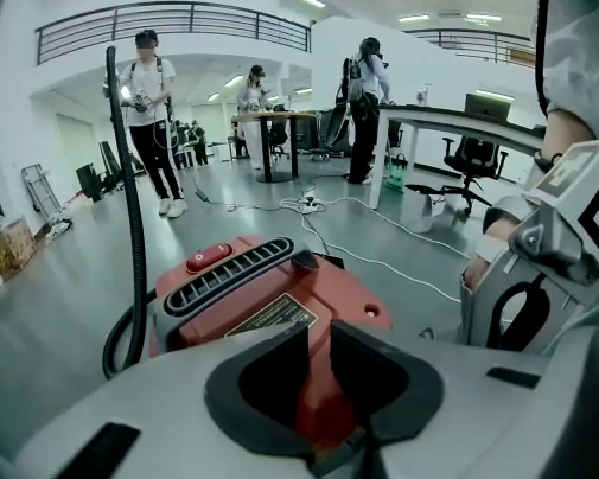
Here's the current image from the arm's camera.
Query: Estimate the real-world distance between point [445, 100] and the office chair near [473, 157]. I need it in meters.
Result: 2.08
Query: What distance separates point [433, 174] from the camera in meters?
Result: 2.65
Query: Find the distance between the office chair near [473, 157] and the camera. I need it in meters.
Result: 1.31
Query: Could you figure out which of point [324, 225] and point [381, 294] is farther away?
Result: point [324, 225]
